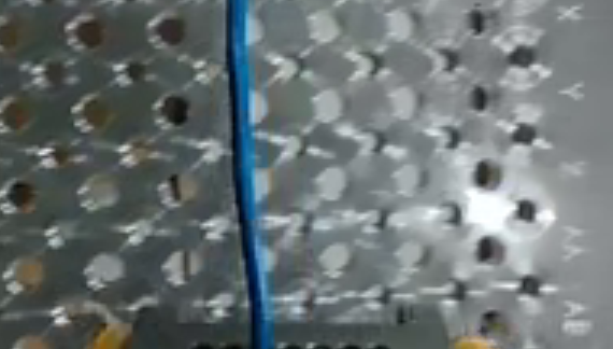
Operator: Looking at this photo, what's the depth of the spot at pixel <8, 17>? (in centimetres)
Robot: About 23.9 centimetres
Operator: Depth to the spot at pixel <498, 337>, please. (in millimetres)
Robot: About 256 millimetres
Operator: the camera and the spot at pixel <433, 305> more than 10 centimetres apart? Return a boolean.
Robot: True
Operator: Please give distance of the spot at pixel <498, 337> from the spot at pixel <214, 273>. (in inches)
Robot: About 3.0 inches
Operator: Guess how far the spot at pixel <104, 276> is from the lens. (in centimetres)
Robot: About 24.3 centimetres
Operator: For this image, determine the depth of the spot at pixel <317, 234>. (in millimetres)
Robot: About 250 millimetres
